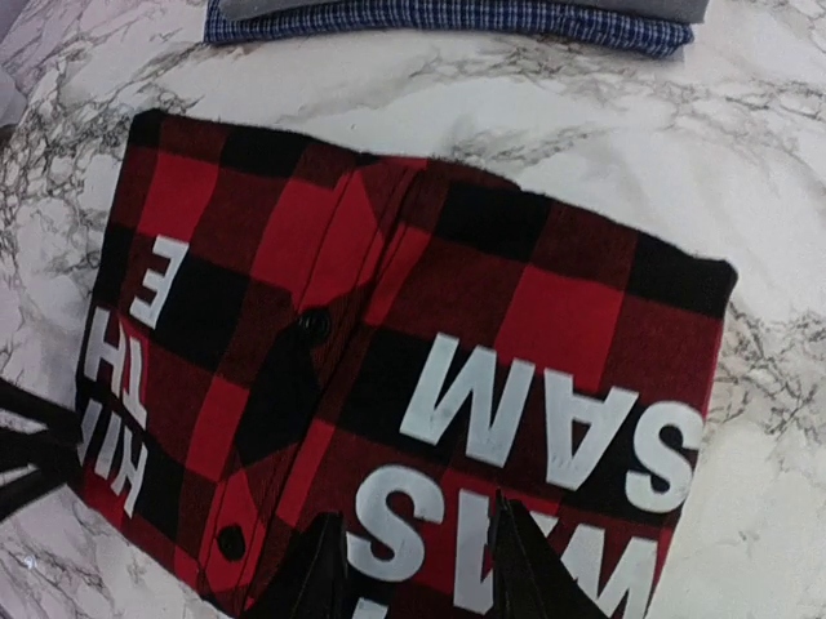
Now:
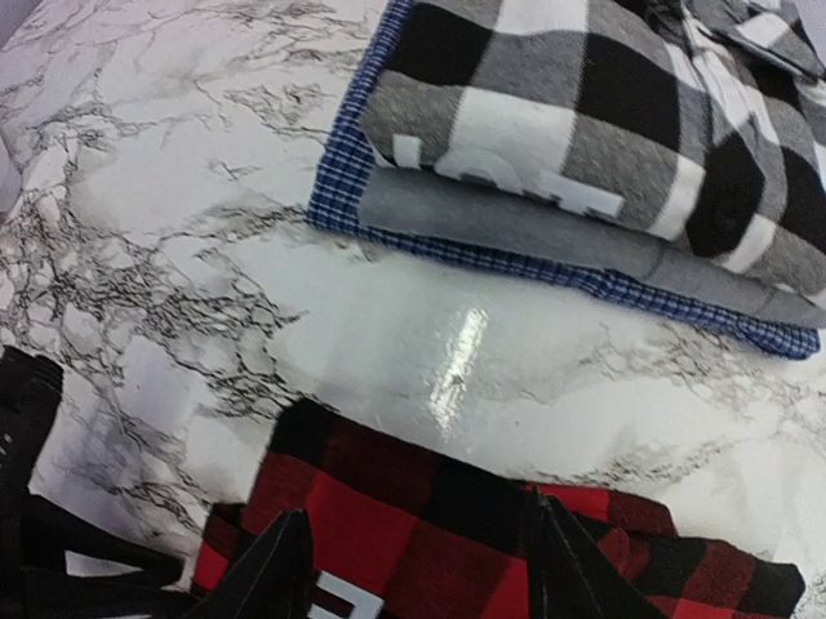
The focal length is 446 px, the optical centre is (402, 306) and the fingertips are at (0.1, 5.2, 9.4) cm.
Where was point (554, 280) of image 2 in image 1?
[376, 19]
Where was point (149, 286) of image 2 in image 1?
[106, 122]
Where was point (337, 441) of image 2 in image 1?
[166, 122]
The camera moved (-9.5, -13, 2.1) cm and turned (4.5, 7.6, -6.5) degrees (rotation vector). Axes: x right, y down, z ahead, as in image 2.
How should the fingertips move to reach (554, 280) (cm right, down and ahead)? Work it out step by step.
In image 1: (376, 19)
Lens distortion: too large to triangulate
Depth ≈ 19.5 cm
Right of the camera ≈ 6.9 cm
Down from the camera ≈ -1.2 cm
Offset = (right, down, depth) - fingertips = (6.9, -1.2, 19.5) - (0.1, 5.2, 9.4) = (6.8, -6.4, 10.1) cm
If I closed now, would that point be between the fingertips? no
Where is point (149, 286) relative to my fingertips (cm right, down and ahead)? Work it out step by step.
In image 1: (106, 122)
Lens distortion: too large to triangulate
Depth ≈ 21.6 cm
Right of the camera ≈ -13.8 cm
Down from the camera ≈ -1.0 cm
Offset = (right, down, depth) - fingertips = (-13.8, -1.0, 21.6) - (0.1, 5.2, 9.4) = (-13.9, -6.2, 12.2) cm
If I closed now, would that point be between the fingertips? no
